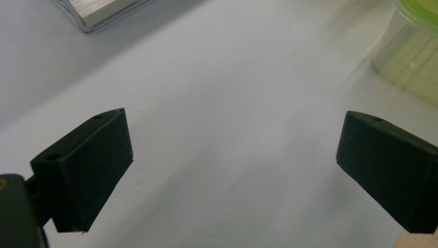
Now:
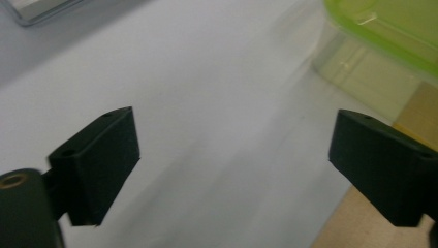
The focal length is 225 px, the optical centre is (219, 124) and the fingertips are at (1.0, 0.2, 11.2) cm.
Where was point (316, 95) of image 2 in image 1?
[378, 97]
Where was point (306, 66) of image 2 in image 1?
[364, 67]
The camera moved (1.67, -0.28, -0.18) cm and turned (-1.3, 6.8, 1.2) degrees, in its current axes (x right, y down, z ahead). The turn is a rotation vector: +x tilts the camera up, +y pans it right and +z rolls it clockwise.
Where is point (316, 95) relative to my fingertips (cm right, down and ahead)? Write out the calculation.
In image 1: (378, 97)
Lens distortion: small
With the camera's turn undone = (378, 97) rotated by (1.3, -6.8, -1.2) degrees = (341, 91)
Parallax in x = 341 − 316 = 25 px
Pixels from centre = 341 − 219 = 122 px
Depth = (focal length × move right − pixels from centre × move ahead) ÷ parallax = (225 × 1.67 − 122 × (-0.18)) ÷ 25 = (375.75 − (-21.96)) ÷ 25 = 397.71 ÷ 25 = 15.9 cm
Right of the camera = (x − centre x) × depth ÷ focal length = (316 − 219) × 15.9 ÷ 225 = 6.9 cm
Down from the camera = (y − centre y) × depth ÷ focal length = (95 − 124) × 15.9 ÷ 225 = -2.0 cm
Offset = (right, down, depth) − fingertips = (6.9, -2.0, 15.9) − (1.0, 0.2, 11.2) = (5.9, -2.2, 4.7) cm
Would the fingertips close on that exact spot? no
